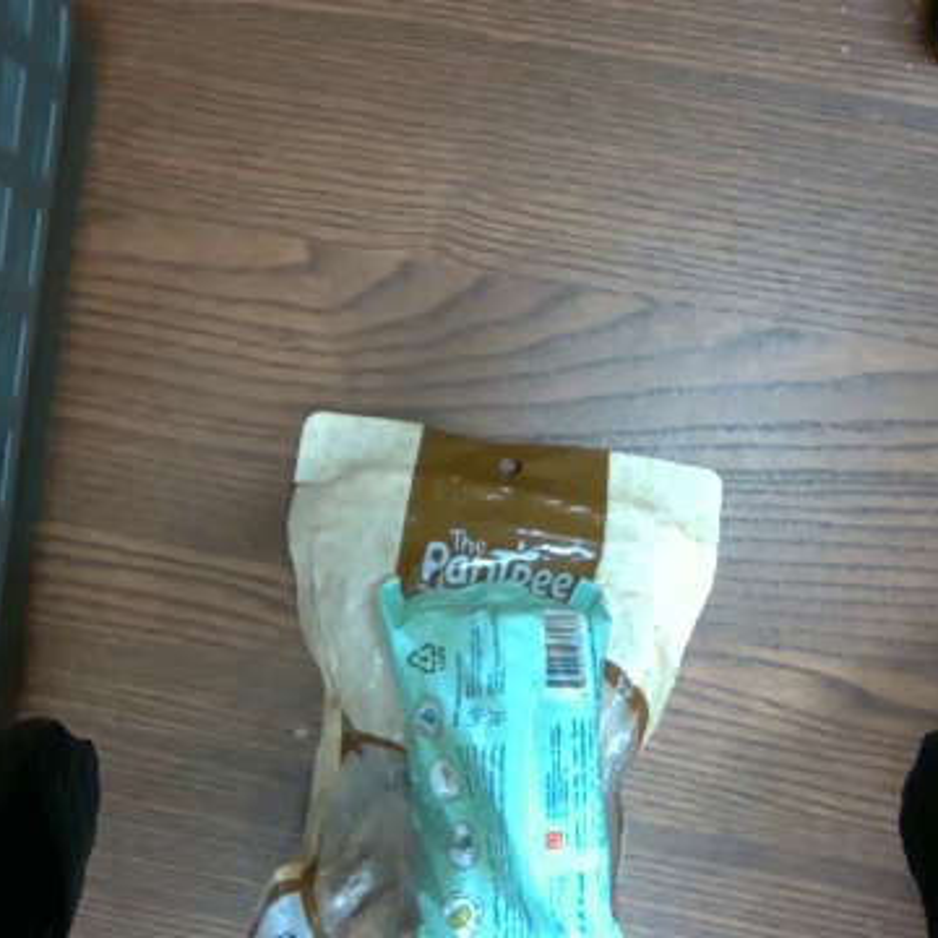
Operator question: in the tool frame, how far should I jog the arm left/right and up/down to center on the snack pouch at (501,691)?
right: 0.4 centimetres and down: 10.6 centimetres

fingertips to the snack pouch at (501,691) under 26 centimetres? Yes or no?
yes

